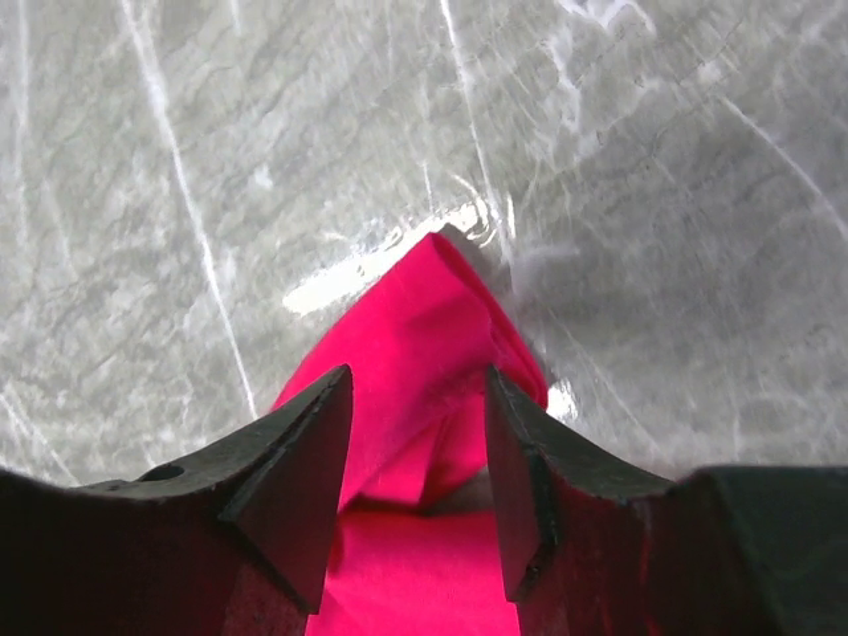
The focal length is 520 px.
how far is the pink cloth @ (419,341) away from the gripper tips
1.7 centimetres.
